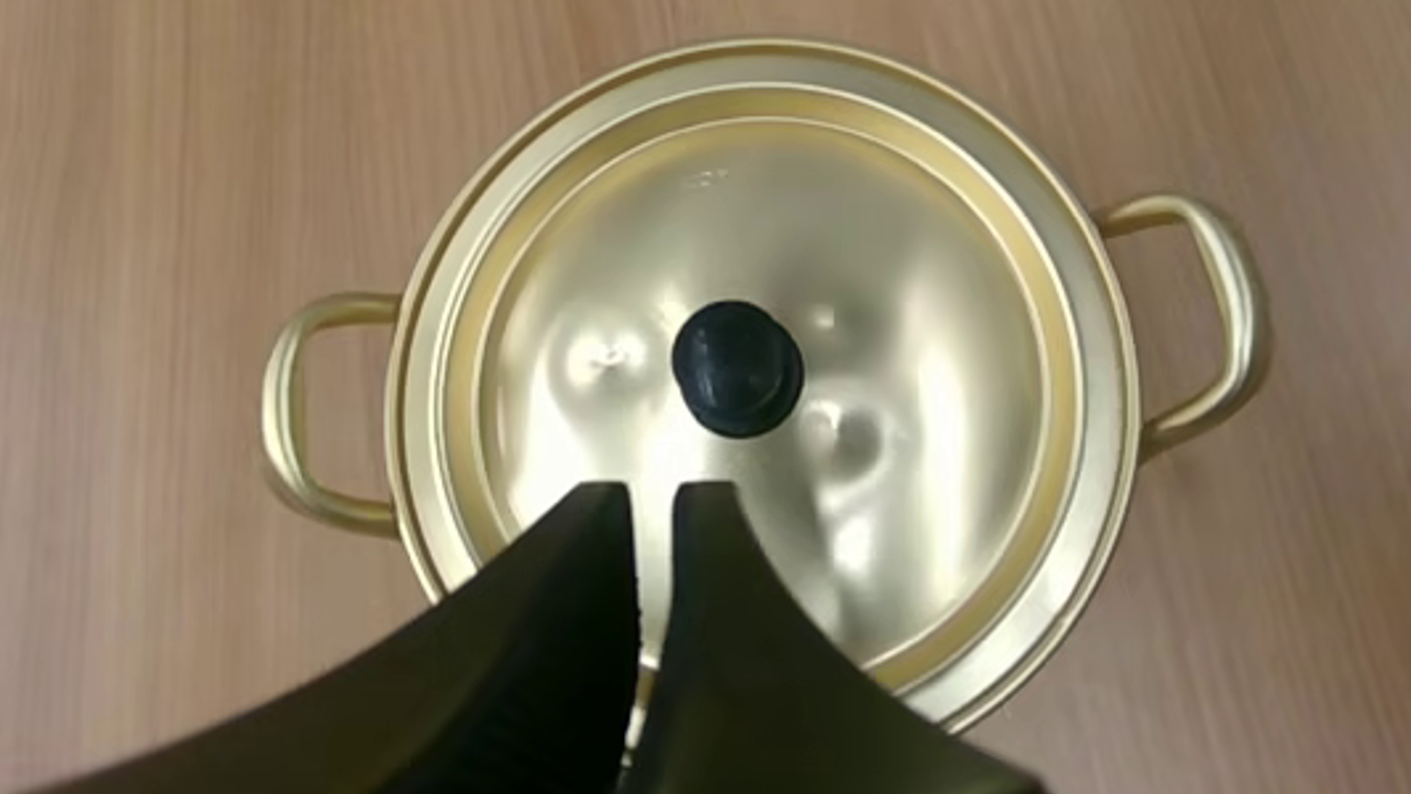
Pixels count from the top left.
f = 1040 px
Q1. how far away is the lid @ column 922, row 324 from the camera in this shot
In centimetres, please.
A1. 24.2 centimetres

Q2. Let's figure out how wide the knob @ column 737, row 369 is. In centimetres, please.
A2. 3.0 centimetres

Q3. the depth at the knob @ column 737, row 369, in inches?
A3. 8.3 inches

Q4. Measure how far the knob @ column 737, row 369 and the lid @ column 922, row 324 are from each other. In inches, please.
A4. 2.1 inches

